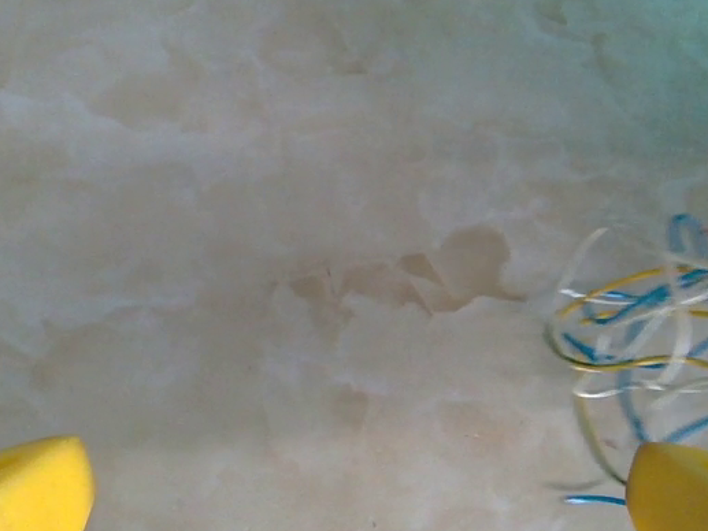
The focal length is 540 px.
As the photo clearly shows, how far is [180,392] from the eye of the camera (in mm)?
153

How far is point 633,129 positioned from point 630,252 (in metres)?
0.049

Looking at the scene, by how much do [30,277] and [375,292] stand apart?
0.326ft

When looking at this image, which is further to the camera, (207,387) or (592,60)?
(592,60)

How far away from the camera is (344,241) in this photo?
172 mm

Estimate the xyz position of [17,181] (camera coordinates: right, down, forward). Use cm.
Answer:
(-9.5, -2.4, 15.2)

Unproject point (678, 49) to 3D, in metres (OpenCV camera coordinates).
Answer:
(0.133, -0.088, 0.219)

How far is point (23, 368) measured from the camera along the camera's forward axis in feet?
0.473

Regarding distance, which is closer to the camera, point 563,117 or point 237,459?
point 237,459

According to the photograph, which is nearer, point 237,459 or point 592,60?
point 237,459

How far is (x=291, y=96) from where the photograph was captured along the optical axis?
17.5 centimetres

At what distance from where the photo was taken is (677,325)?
7.77 inches

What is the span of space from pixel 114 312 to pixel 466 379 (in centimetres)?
10.9

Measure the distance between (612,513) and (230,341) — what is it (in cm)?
13.9

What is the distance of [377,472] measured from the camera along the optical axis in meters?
0.162

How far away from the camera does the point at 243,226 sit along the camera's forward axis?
165mm

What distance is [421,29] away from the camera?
19.1 centimetres

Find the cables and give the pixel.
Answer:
[671,329]
